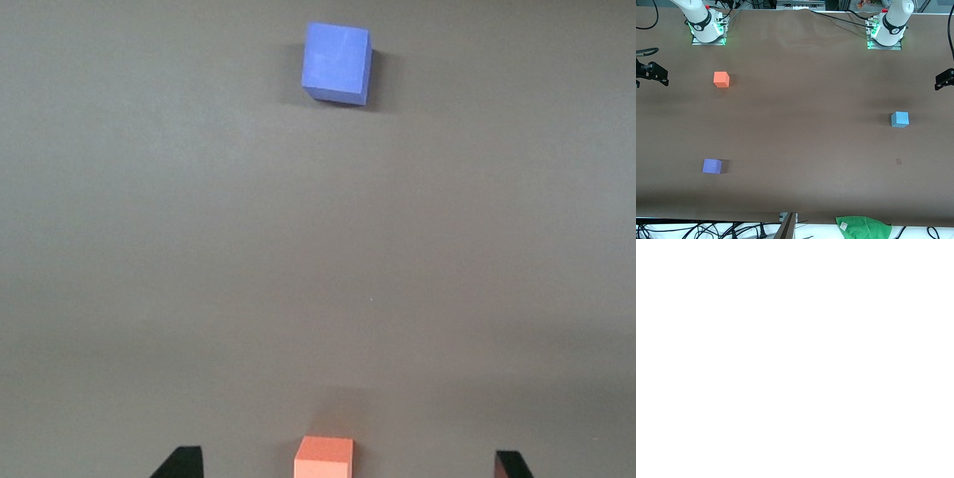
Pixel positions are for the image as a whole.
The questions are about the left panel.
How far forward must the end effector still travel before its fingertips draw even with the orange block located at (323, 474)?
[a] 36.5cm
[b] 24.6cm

[a]

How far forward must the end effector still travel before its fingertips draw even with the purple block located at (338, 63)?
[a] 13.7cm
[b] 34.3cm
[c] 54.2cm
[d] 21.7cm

[b]

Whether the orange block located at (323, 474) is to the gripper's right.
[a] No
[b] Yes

[a]

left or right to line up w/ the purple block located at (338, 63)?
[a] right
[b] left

[b]

